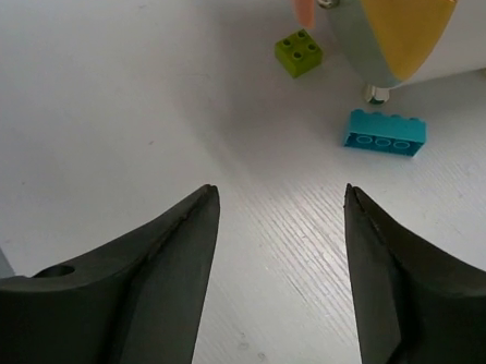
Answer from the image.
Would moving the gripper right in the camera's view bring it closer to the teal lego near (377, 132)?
yes
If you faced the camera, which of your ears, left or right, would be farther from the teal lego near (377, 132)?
right
